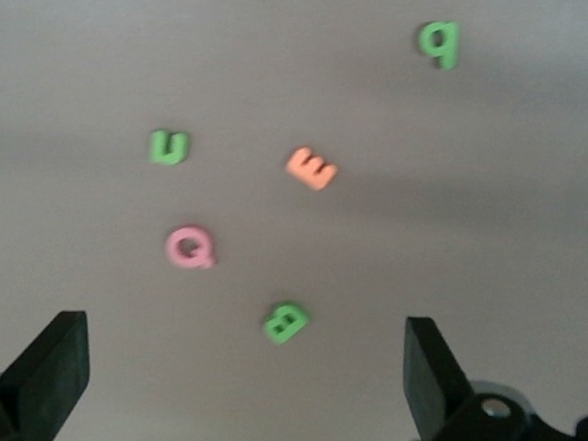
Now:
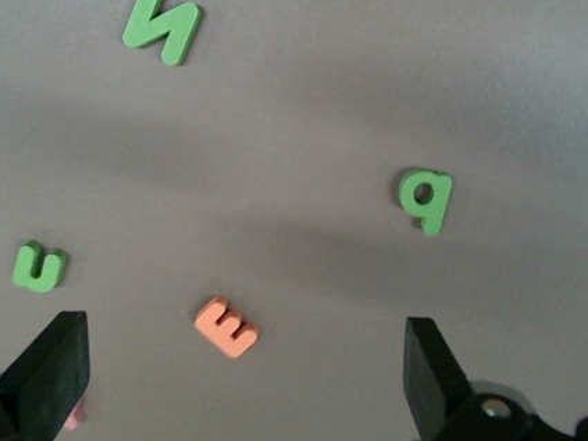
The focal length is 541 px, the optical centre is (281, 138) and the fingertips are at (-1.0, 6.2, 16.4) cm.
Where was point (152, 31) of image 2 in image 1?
out of view
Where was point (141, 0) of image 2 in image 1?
out of view
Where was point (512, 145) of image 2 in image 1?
out of view
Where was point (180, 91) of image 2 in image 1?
out of view
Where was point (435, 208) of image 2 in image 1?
[449, 47]
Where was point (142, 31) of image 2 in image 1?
out of view
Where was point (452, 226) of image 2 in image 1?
[463, 60]
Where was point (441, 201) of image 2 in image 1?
[452, 41]
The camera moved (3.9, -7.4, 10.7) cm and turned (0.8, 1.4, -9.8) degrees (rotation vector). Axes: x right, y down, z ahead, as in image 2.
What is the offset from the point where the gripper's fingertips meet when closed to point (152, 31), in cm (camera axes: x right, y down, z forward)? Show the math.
Match in image 1: out of view, so can't triangulate
Estimated depth ≈ 25.7 cm
Right of the camera = (x − centre x) × depth / focal length = (152 − 281) × 25.7 / 541 = -6.1 cm
Down from the camera = (y − centre y) × depth / focal length = (31 − 138) × 25.7 / 541 = -5.1 cm
From the fingertips = (right, down, depth) − fingertips = (-6.1, -5.1, 25.7) − (-1.0, 6.2, 16.4) = (-5.1, -11.3, 9.3) cm
Between the fingers? no
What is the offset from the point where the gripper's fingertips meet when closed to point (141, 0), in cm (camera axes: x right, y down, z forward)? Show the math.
Match in image 1: out of view, so can't triangulate
Estimated depth ≈ 25.4 cm
Right of the camera = (x − centre x) × depth / focal length = (141 − 281) × 25.4 / 541 = -6.6 cm
Down from the camera = (y − centre y) × depth / focal length = (0 − 138) × 25.4 / 541 = -6.5 cm
From the fingertips = (right, down, depth) − fingertips = (-6.6, -6.5, 25.4) − (-1.0, 6.2, 16.4) = (-5.6, -12.7, 9.0) cm
Between the fingers? no
